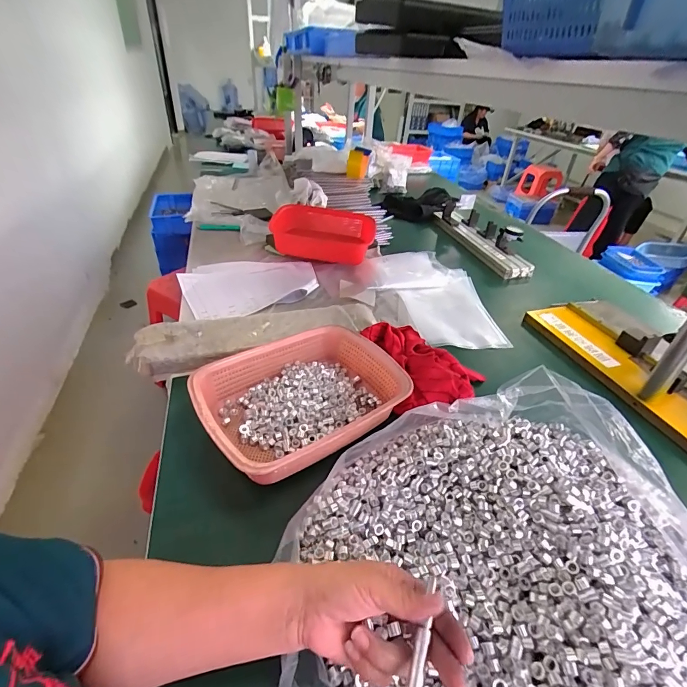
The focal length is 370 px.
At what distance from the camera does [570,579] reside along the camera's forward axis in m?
0.367

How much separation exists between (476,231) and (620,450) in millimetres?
1036

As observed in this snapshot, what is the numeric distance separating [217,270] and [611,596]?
91.9cm

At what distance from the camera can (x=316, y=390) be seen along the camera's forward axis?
578 millimetres

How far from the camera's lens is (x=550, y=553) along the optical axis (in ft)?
1.277

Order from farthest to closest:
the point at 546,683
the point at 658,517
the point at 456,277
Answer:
the point at 456,277, the point at 658,517, the point at 546,683

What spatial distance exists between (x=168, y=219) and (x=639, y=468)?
77.24 inches

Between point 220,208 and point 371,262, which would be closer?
point 371,262

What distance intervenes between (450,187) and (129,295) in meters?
1.897

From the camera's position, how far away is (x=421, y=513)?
1.437 feet

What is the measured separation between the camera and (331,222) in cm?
112.9

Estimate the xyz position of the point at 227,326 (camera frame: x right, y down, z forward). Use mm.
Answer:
(-222, -33, 705)

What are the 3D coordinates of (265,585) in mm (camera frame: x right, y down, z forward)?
(-67, 208, 317)

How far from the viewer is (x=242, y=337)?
0.689 m

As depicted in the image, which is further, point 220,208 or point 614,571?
point 220,208

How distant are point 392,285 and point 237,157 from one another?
146.7cm

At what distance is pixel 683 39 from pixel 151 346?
0.688 metres

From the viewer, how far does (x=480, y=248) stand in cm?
116.6

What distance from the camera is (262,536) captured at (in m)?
0.462

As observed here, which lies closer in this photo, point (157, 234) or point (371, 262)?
point (371, 262)

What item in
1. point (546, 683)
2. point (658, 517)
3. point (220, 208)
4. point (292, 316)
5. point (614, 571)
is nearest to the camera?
point (546, 683)

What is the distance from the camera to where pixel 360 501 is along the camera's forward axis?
1.454 ft

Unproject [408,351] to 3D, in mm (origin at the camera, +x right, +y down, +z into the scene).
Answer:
(120, 15, 681)
